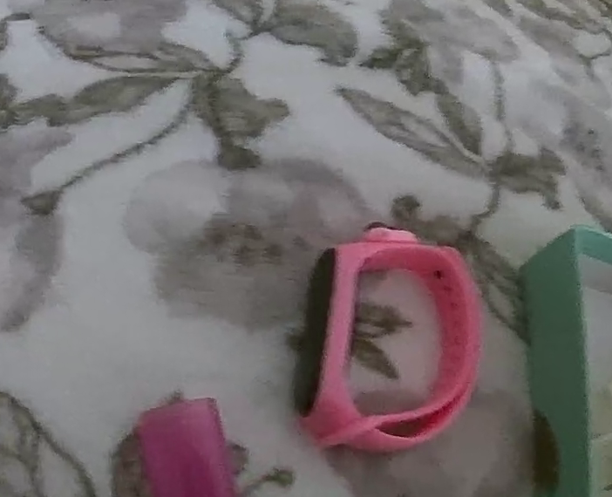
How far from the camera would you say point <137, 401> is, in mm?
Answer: 125 mm
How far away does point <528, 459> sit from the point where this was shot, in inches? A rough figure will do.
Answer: 6 in
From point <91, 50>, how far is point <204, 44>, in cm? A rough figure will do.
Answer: 4 cm
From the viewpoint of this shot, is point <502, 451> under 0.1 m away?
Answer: nope
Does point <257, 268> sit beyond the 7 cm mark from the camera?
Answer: yep
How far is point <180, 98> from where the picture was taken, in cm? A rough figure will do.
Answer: 17 cm
